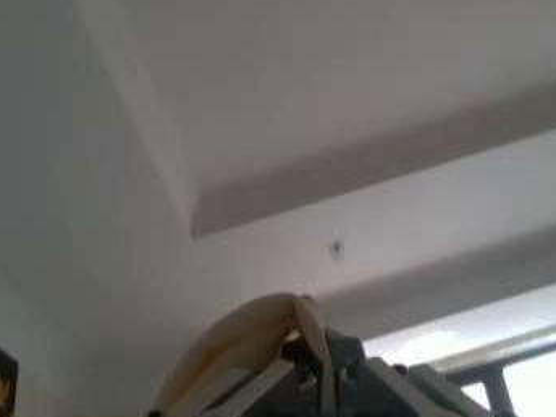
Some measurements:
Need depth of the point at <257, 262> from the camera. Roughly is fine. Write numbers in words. two hundred ninety-one centimetres
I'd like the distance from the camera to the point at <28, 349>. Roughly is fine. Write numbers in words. two hundred seventy-nine centimetres
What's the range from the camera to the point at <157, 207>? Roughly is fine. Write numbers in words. two hundred forty-three centimetres
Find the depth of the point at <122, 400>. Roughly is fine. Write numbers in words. three hundred forty centimetres
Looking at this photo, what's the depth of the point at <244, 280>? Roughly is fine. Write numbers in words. three hundred one centimetres
